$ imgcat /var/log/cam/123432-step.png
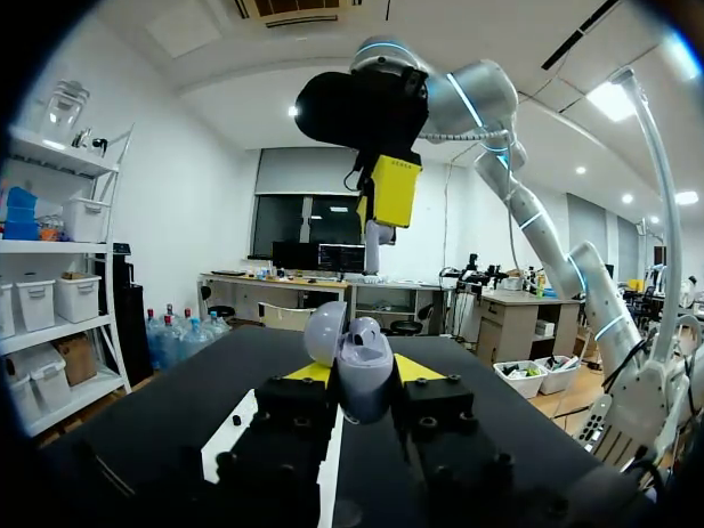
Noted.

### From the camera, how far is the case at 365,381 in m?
0.09 m

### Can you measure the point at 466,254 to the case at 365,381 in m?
3.21 m

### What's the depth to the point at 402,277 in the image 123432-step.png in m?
2.95 m

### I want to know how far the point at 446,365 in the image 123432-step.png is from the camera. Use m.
0.49 m

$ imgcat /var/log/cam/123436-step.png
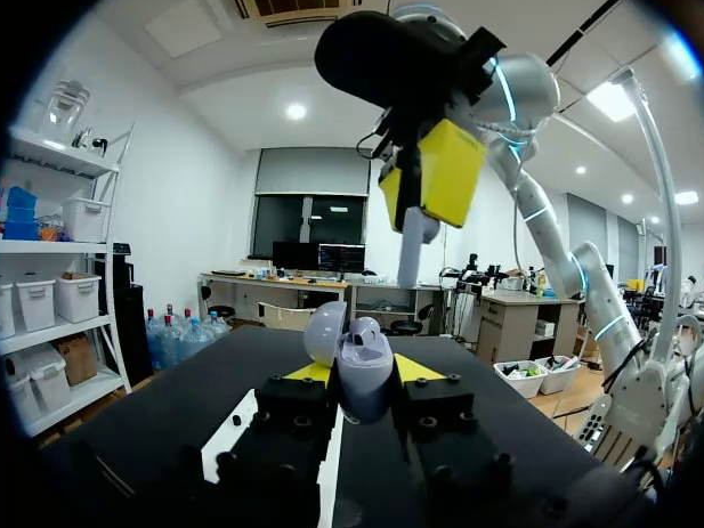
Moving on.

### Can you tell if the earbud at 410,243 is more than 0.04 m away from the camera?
yes

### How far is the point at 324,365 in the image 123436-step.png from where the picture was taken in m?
0.10 m

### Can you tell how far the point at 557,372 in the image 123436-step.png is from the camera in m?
1.07 m

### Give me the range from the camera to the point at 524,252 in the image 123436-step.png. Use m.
2.72 m

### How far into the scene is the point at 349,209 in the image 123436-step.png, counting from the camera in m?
3.10 m

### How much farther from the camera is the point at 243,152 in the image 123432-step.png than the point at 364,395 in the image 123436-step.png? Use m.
2.92 m

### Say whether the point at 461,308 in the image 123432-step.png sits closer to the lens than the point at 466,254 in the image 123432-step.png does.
yes

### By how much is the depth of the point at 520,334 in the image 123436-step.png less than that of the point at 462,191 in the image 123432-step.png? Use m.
1.48 m

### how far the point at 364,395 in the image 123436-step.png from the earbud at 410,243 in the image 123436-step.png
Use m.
0.07 m

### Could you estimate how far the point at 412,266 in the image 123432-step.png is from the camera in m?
2.95 m

